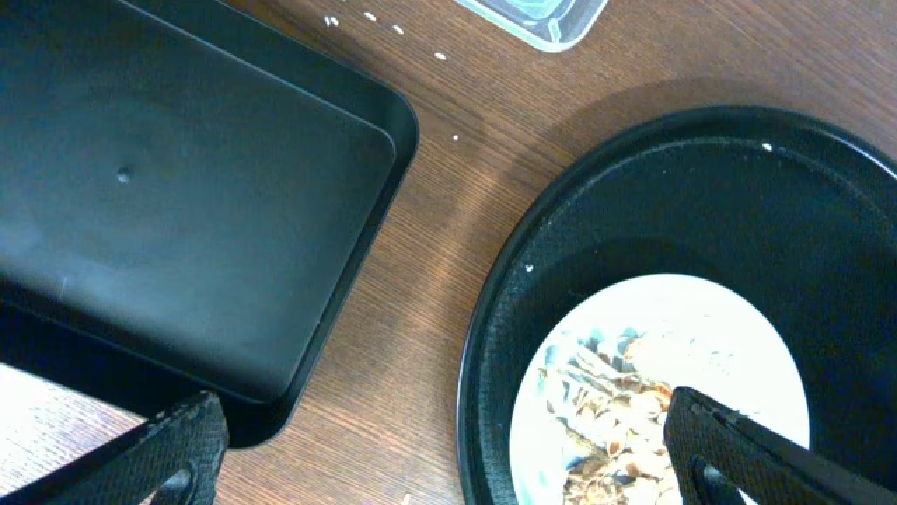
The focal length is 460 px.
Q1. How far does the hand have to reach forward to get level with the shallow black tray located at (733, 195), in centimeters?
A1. 21

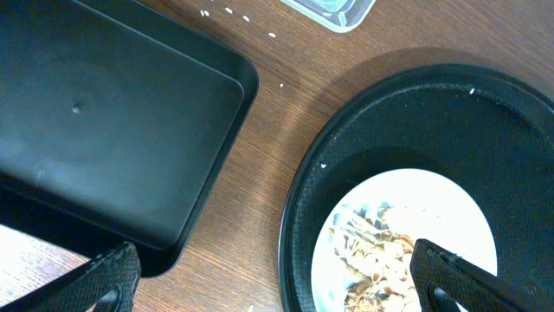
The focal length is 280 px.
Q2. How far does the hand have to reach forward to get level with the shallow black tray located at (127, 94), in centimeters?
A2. 17

